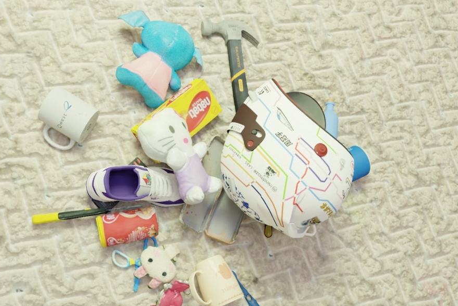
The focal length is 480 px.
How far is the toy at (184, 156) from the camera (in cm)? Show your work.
Opposite edges: (154, 114), (216, 192)
True span parallel to the image plane ≈ 20.6 cm
Span in pixels = √((216 - 154)² + (192 - 114)²) = 100 px
Distance = focal length · true span / span in pixels = 480 · 20.6 / 100 = 98.9 cm
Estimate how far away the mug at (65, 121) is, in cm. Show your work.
Opposite edges: (40, 106), (88, 135)
True span parallel to the image plane ≈ 12.1 cm
Span in pixels = √((88 - 40)² + (135 - 106)²) = 56 px
Distance = focal length · true span / span in pixels = 480 · 12.1 / 56 = 103.7 cm
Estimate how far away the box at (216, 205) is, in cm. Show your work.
Opposite edges: (223, 140), (187, 226)
True span parallel to the image plane ≈ 21.1 cm
Span in pixels = √((223 - 187)² + (226 - 140)²) = 93 px
Distance = focal length · true span / span in pixels = 480 · 21.1 / 93 = 108.9 cm
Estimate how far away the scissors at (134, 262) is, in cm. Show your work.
Opposite edges: (156, 238), (133, 290)
True span parallel to the image plane ≈ 12.3 cm
Span in pixels = √((156 - 133)² + (290 - 238)²) = 57 px
Distance = focal length · true span / span in pixels = 480 · 12.3 / 57 = 103.6 cm
